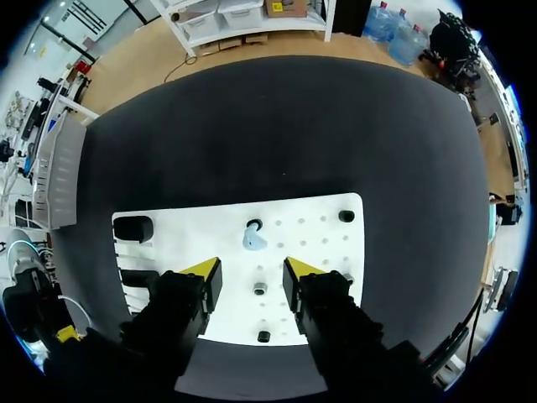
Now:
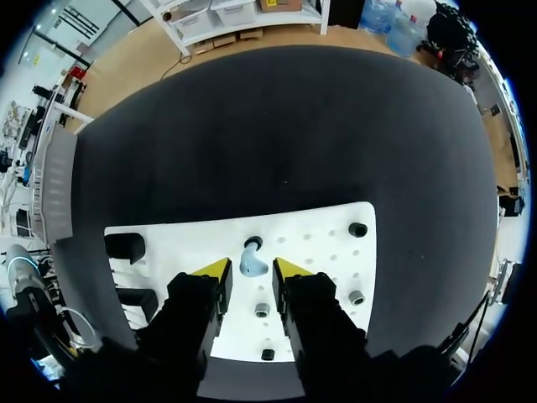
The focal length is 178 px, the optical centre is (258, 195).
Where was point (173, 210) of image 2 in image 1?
[182, 196]
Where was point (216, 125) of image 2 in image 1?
[224, 123]
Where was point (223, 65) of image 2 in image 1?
[232, 70]
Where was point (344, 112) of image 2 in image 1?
[337, 116]
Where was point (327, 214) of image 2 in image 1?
[319, 202]
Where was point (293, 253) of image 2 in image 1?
[289, 235]
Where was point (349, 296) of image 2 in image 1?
hidden
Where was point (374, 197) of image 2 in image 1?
[362, 190]
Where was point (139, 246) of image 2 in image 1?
[148, 227]
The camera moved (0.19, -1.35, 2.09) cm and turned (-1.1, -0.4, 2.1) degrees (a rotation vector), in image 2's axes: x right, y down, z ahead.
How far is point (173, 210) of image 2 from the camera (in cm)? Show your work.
In image 1: (182, 196)
Lens distortion: too large to triangulate
Depth by eye ≈ 15.6 cm
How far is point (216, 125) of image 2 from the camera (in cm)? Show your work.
In image 1: (224, 123)
Lens distortion: too large to triangulate
Depth by eye ≈ 15.5 cm
